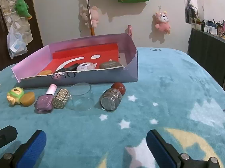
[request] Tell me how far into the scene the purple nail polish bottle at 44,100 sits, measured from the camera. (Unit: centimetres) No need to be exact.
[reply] About 21 cm from the camera.
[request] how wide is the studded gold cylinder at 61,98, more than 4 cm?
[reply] no
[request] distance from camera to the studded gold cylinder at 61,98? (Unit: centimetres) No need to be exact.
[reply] That's 20 cm.
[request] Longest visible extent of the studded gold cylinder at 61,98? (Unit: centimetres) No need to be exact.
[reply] Roughly 4 cm at its longest.
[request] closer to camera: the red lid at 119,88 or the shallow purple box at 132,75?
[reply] Looks like the red lid.
